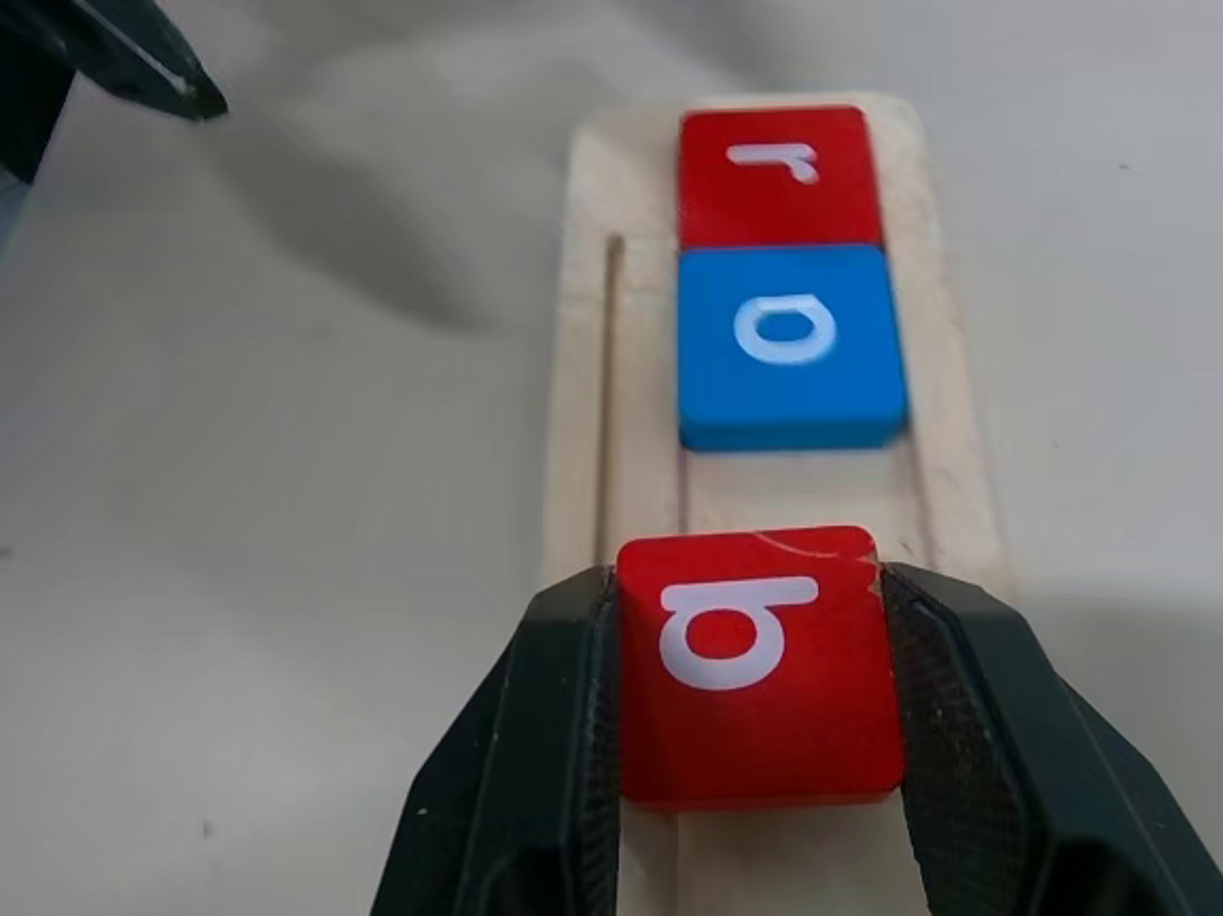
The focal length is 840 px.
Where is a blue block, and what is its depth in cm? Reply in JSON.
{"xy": [789, 333], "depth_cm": 11.7}
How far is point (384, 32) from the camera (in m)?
0.166
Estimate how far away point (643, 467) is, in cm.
11.6
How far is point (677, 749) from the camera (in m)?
0.088
